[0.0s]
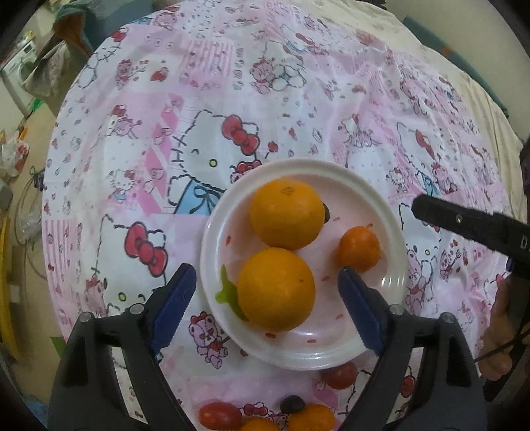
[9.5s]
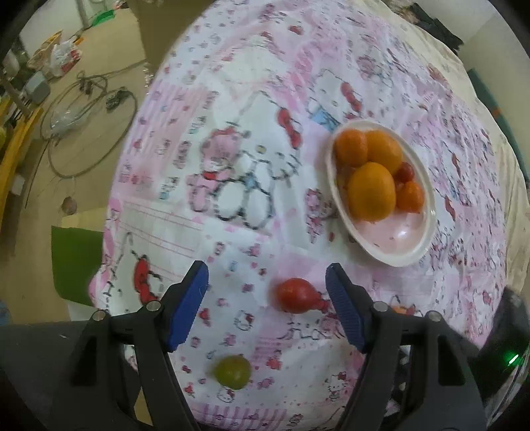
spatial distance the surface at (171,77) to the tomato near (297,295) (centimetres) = 28.2
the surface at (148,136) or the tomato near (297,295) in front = tomato near (297,295)
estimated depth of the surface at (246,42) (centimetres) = 21.4
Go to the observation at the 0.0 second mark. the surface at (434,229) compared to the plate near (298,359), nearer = plate near (298,359)
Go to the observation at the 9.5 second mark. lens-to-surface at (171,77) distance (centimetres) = 19.5
